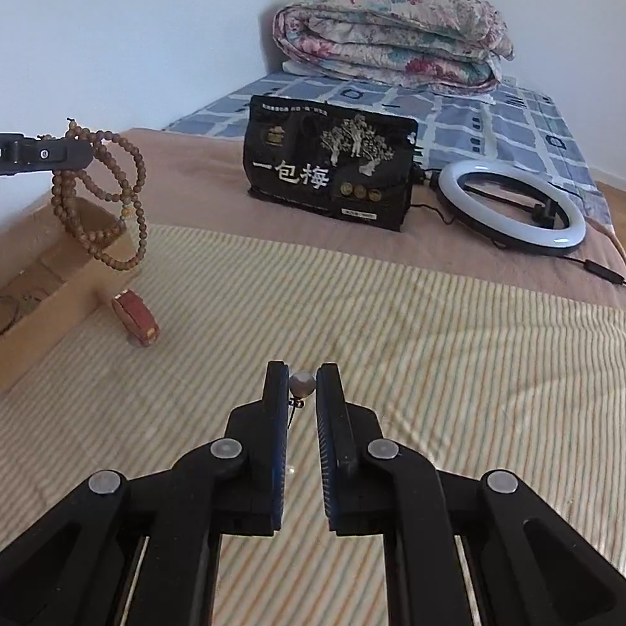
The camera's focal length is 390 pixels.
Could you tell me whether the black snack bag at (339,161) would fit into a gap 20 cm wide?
Yep
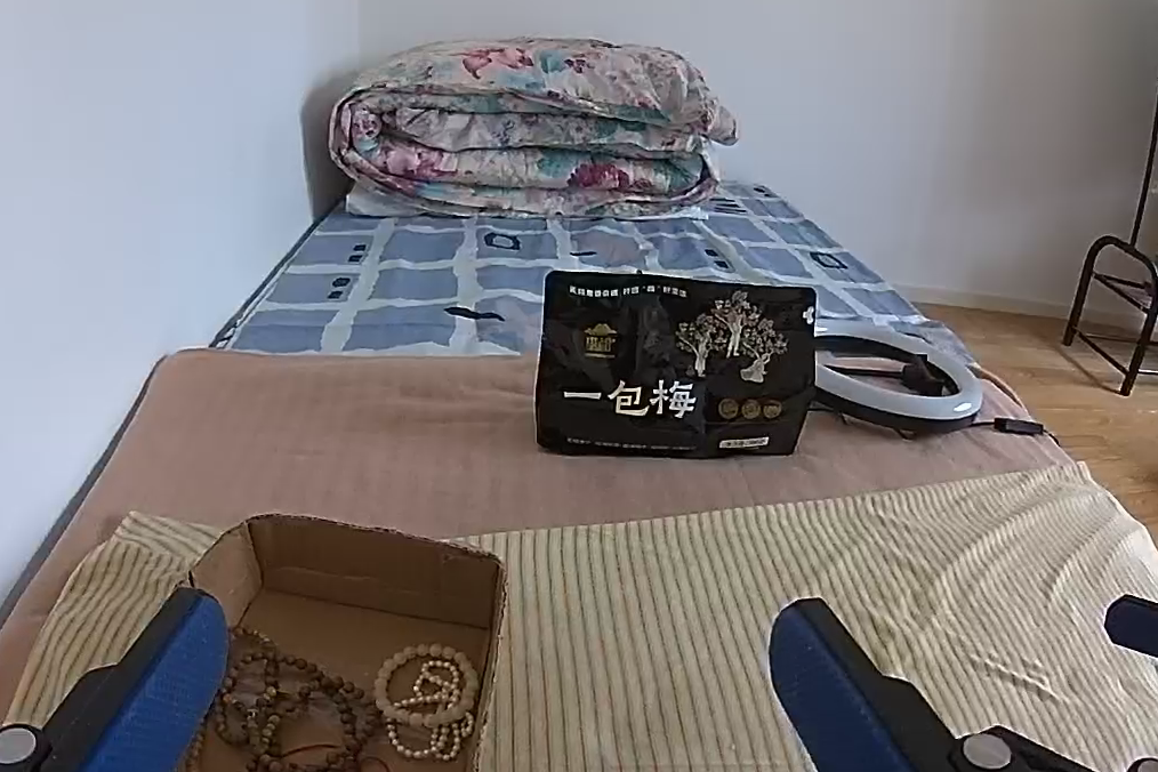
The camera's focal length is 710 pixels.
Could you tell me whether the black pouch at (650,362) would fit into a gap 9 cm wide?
Nope
